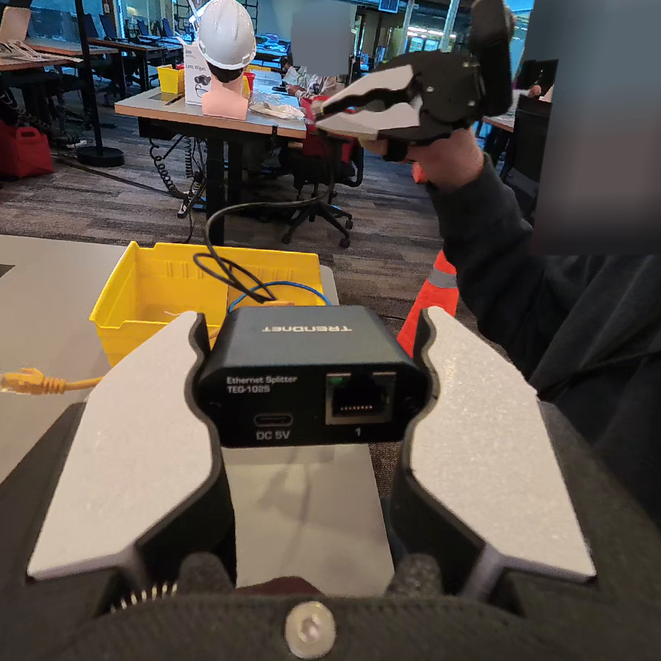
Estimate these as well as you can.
depth from camera for point (x=350, y=200)
Answer in cm.
367.6 centimeters

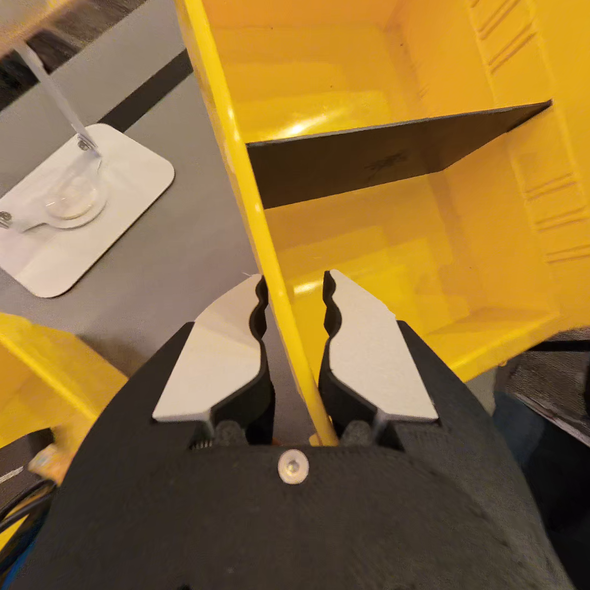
depth from camera for point (x=480, y=350)
Answer in cm.
16.2 centimeters

